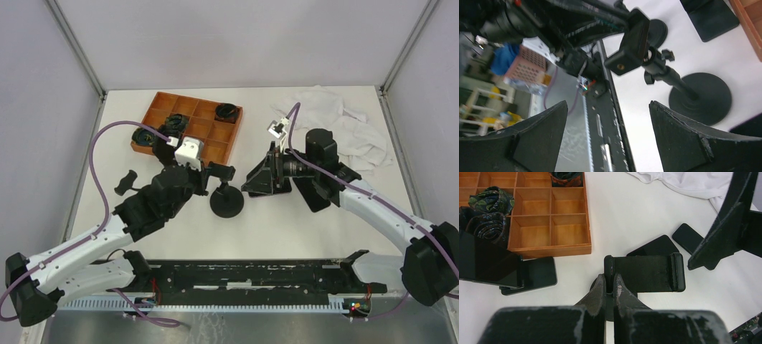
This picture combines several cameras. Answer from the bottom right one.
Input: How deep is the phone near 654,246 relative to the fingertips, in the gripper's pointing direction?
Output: 20.8 centimetres
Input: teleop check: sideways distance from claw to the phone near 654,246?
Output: 11.4 centimetres right
